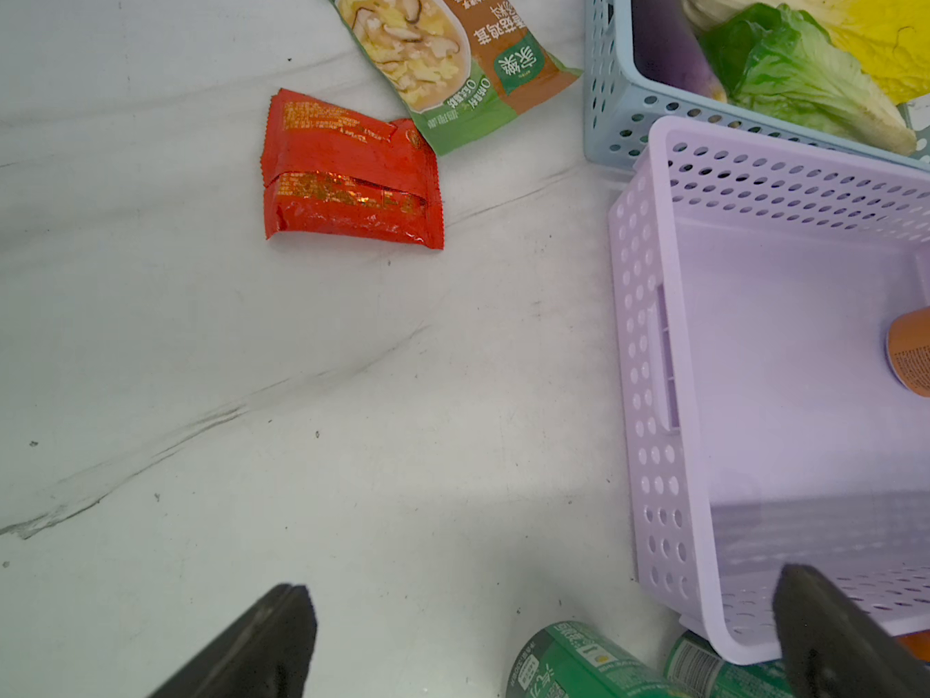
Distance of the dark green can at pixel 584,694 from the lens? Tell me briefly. 185 millimetres, roughly.
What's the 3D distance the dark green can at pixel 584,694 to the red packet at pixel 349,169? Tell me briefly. roughly 262 millimetres
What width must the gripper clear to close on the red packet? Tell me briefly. Roughly 98 millimetres.
